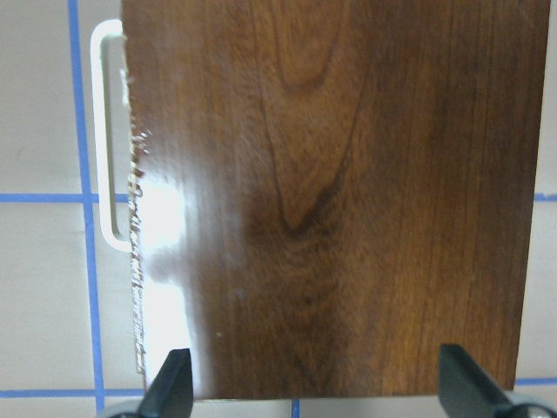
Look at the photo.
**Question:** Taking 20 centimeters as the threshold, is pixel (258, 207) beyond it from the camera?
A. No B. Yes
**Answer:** B.

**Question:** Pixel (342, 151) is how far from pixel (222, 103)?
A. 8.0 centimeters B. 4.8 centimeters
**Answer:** A.

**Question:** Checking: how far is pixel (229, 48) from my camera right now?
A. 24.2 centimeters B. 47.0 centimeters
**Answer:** A.

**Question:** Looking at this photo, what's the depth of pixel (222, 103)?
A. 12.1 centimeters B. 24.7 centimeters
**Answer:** B.

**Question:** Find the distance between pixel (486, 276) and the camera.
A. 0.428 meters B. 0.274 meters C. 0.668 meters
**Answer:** B.

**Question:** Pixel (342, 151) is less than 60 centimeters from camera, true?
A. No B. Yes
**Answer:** B.

